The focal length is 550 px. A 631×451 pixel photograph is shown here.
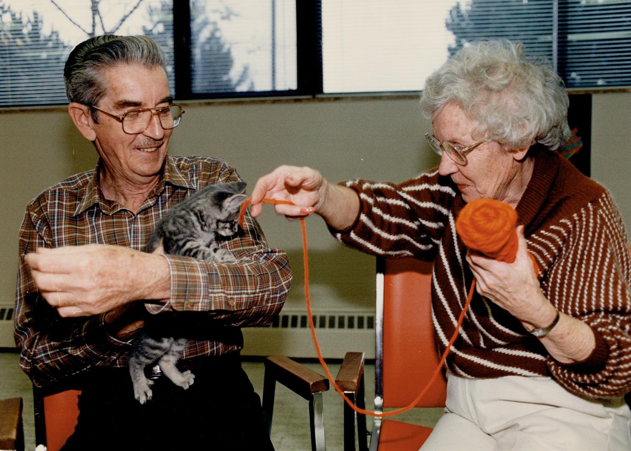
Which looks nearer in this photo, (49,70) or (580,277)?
(580,277)

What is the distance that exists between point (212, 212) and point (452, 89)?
0.68 metres

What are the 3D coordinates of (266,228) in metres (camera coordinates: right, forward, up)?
(-0.30, 3.39, -0.02)

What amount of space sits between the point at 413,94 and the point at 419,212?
183cm

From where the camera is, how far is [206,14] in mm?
3387

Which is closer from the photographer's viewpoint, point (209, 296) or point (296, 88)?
point (209, 296)

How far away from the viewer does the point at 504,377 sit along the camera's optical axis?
1.40 meters

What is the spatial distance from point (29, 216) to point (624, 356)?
59.8 inches

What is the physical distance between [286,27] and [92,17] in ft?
3.97

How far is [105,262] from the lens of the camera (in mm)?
982

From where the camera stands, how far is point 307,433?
8.42 feet

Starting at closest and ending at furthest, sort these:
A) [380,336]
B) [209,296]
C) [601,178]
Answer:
[209,296] → [380,336] → [601,178]

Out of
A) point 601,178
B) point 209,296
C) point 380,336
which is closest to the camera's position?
point 209,296

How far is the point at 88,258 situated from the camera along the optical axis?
95 cm

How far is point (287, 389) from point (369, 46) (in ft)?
6.79

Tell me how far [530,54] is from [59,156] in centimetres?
301

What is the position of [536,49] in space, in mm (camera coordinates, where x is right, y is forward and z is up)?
(1319, 3279, 1048)

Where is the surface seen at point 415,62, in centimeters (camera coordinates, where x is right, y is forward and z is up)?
(60, 331, 99)

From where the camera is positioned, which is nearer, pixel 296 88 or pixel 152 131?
pixel 152 131

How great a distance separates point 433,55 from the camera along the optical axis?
3.31 m

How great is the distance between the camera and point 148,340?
136 centimetres

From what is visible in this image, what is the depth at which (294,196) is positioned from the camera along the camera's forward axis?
4.71 ft

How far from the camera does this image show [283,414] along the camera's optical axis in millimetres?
2744
